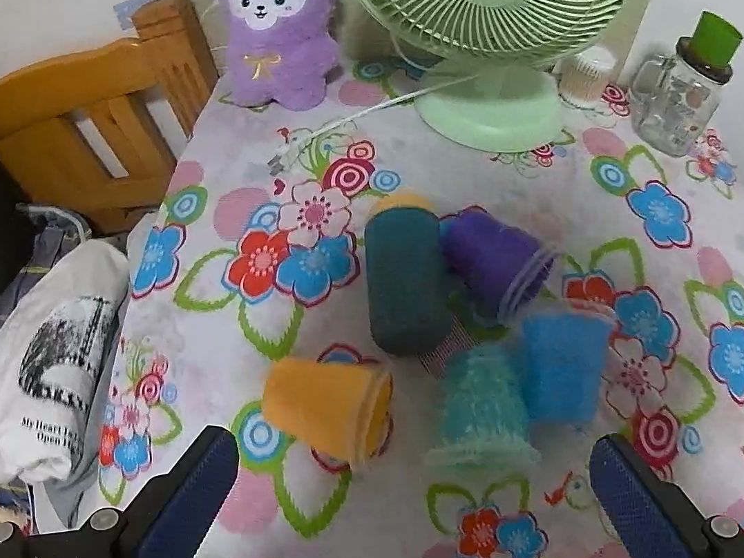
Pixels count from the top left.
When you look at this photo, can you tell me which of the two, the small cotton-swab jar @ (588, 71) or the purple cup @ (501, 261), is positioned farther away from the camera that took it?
The small cotton-swab jar, it's more distant.
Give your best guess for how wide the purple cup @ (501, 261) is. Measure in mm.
Just about 59 mm.
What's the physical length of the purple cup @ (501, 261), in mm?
around 86 mm
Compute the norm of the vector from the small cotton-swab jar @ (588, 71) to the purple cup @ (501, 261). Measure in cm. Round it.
Around 31 cm, point to point.
